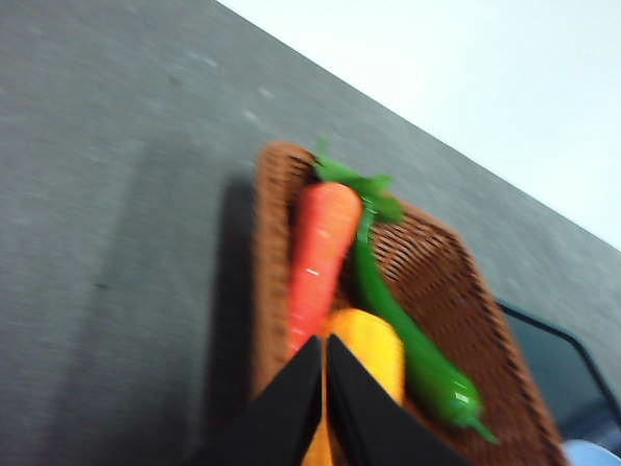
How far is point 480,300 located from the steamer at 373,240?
I can't spot any steamer.

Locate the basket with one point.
442,285

